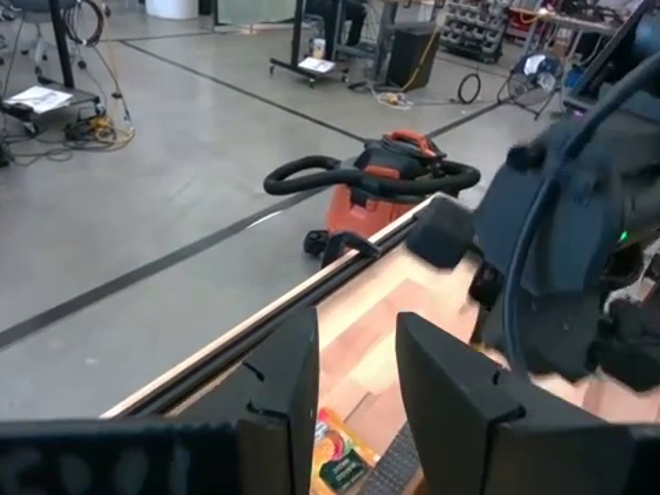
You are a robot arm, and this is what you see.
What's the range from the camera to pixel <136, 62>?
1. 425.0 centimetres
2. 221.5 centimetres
1
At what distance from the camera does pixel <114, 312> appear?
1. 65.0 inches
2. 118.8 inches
1
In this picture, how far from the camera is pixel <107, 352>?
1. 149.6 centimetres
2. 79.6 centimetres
1
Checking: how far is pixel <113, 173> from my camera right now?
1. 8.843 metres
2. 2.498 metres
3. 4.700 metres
2
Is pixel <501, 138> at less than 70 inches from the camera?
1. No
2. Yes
1
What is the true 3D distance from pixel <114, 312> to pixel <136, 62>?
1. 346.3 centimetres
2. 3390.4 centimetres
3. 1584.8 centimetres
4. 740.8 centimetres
1
